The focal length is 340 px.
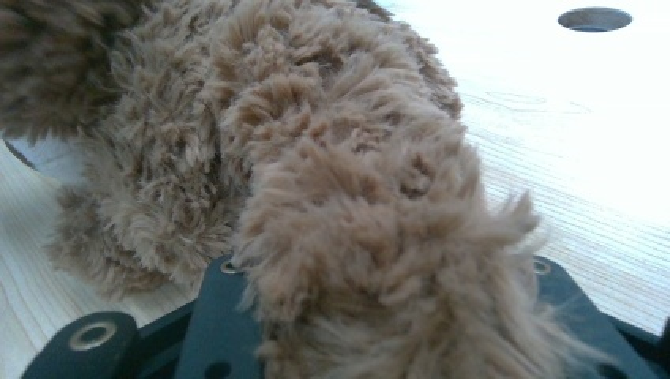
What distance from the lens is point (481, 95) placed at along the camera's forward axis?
23.2cm

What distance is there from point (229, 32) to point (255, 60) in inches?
0.49

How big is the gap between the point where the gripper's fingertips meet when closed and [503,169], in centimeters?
10.8

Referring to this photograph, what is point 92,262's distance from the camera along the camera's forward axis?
13.9 cm

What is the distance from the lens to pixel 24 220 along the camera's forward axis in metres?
0.223

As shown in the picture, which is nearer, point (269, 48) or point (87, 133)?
point (269, 48)

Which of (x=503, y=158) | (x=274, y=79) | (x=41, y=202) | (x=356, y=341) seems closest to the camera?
(x=356, y=341)

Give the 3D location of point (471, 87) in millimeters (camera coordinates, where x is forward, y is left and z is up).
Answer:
(240, -96, 71)

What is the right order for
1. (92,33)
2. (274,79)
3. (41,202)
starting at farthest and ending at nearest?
(41,202) → (92,33) → (274,79)

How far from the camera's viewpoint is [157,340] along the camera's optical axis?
2.60 inches

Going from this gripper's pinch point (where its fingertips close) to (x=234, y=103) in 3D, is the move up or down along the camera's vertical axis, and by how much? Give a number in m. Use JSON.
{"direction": "up", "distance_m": 0.029}

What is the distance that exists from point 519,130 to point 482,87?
51mm

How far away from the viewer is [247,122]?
8.4cm

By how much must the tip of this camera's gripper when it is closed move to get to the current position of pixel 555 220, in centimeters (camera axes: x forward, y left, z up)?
(4.3, -9.2, -0.8)

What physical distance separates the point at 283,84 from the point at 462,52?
9.52 inches

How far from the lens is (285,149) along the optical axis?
7.9cm

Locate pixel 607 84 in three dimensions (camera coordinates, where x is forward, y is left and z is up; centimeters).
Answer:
(21.6, -17.3, 6.6)

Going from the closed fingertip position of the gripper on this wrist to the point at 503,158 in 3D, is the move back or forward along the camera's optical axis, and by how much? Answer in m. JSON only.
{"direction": "forward", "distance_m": 0.075}

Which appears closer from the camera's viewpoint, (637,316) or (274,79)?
(274,79)

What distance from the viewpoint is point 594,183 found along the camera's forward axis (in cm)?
16.5

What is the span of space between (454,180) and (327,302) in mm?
36

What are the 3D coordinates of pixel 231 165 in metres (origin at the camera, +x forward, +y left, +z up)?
(0.091, 0.027, 0.006)

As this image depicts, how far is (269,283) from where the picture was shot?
66mm

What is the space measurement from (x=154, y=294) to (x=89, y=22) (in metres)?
0.116

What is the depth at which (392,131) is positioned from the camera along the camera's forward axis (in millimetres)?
78

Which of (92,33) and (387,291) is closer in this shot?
(387,291)

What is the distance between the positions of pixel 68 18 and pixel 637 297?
216 millimetres
